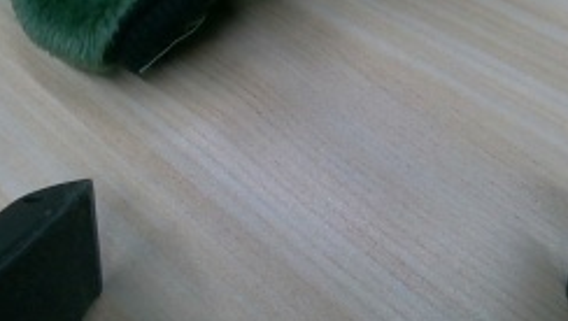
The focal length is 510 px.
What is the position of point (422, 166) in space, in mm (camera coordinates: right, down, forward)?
(30, 1, 111)

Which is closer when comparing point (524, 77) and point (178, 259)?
point (178, 259)

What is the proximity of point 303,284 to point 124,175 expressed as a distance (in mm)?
45

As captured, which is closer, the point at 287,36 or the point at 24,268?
the point at 24,268

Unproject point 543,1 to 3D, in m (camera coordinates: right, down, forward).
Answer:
(0.069, -0.042, 0.134)

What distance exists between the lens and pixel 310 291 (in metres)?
0.098

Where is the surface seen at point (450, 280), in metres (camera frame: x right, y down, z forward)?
(0.033, 0.024, 0.099)

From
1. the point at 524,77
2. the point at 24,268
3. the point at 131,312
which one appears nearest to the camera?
the point at 24,268

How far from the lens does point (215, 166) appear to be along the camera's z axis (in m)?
0.111

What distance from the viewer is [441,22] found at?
13.0 centimetres

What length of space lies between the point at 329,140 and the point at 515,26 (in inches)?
2.35

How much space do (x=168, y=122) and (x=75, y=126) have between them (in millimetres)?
21

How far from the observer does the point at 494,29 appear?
129 mm

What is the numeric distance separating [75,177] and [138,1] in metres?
0.040

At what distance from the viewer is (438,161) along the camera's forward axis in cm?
11.1

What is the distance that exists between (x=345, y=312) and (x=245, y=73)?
0.198 ft

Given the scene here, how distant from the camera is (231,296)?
0.098 m

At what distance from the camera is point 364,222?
0.344ft

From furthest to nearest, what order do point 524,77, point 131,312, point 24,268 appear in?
point 524,77
point 131,312
point 24,268

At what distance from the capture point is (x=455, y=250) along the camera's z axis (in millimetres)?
102

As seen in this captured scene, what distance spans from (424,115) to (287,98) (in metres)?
0.032

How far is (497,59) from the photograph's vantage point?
125mm

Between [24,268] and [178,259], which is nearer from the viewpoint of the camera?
[24,268]
